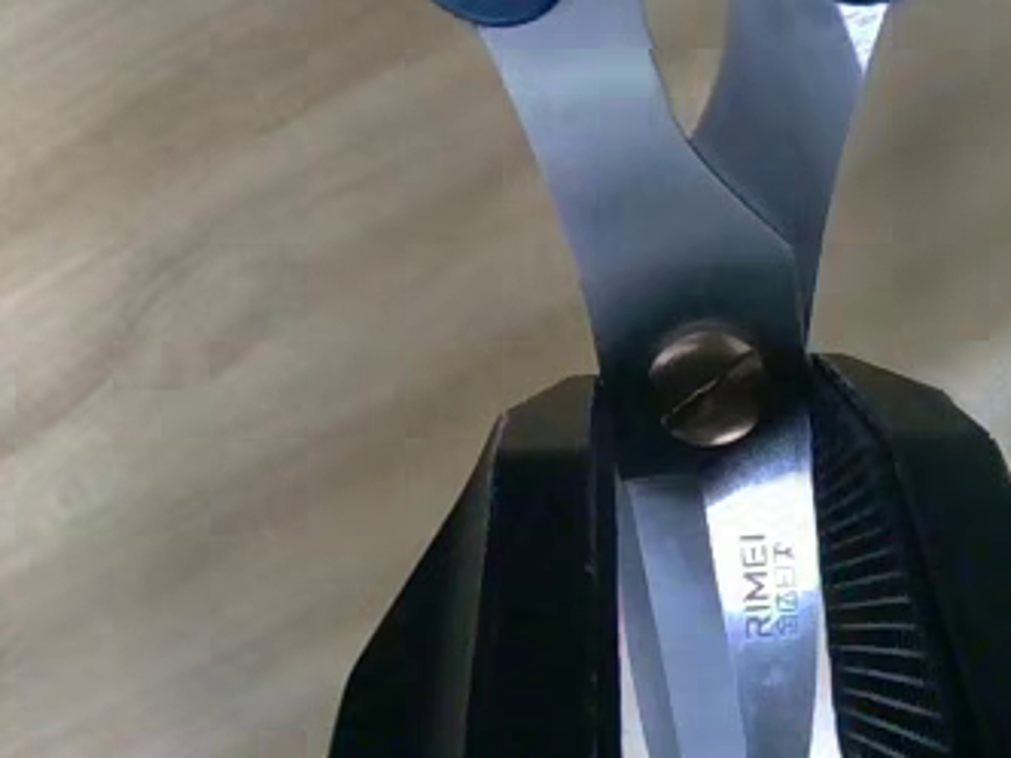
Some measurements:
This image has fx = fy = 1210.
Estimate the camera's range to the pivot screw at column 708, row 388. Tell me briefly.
The distance from the camera to the pivot screw at column 708, row 388 is 9.8cm.
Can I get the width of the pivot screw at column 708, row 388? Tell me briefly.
To grasp the pivot screw at column 708, row 388, the gripper must open about 1.0cm.
